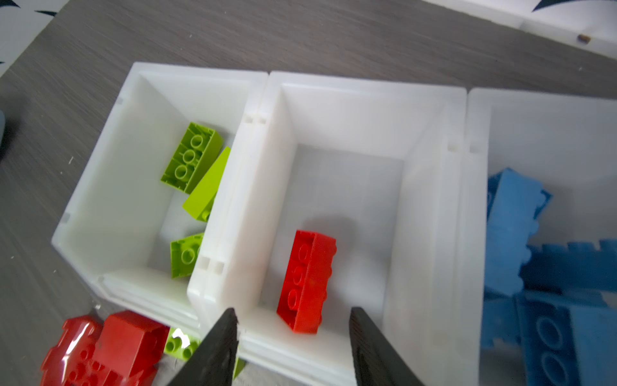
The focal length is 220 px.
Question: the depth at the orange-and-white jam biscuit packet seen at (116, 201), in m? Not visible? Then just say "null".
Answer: null

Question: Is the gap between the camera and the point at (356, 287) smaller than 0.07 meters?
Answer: Nope

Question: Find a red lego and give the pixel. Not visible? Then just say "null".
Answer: (307, 280)

